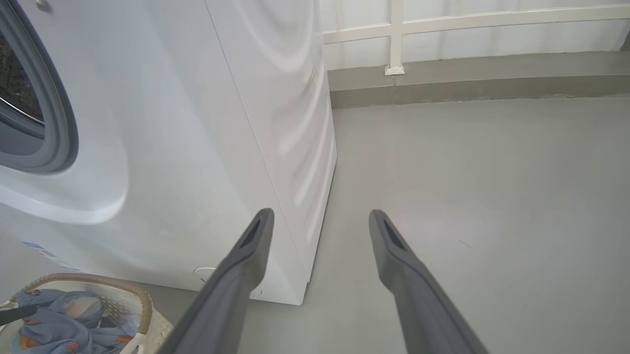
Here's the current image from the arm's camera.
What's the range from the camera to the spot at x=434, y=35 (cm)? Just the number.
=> 88.0
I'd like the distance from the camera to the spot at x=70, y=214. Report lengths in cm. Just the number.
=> 33.2
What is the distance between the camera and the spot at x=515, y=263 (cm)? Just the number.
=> 38.3
